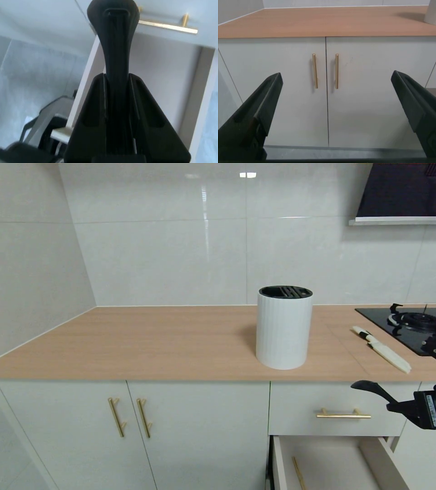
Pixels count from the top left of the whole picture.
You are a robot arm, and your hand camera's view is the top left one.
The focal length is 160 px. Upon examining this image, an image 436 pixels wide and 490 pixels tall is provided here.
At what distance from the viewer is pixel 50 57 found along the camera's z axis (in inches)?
44.76

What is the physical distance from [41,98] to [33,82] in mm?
130

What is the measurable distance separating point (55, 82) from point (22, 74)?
28.3cm

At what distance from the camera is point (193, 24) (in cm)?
32.9

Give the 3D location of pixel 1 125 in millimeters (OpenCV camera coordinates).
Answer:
(-829, 341, 1199)

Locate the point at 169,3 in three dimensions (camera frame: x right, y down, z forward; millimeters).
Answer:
(107, -139, 285)

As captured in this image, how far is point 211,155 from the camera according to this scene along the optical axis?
2.826 ft

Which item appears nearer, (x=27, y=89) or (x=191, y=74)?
(x=191, y=74)

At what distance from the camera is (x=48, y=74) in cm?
113.1

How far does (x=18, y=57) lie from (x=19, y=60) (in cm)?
2.0

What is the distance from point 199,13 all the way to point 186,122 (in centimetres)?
33.8

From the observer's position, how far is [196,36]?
37.0 centimetres

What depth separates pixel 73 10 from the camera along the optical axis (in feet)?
1.286

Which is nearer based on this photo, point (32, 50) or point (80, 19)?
point (80, 19)

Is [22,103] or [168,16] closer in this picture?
[168,16]

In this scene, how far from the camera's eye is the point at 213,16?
0.294 m

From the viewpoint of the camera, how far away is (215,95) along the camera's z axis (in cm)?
88.5
